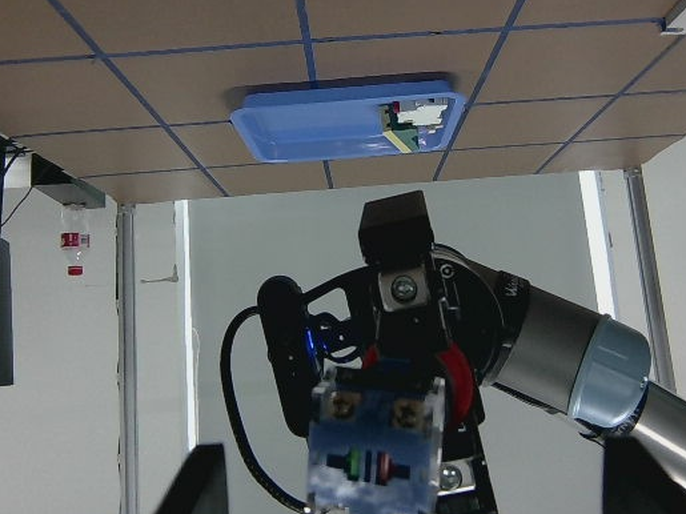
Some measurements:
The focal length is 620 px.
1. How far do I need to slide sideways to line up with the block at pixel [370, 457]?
0.4 inches to the left
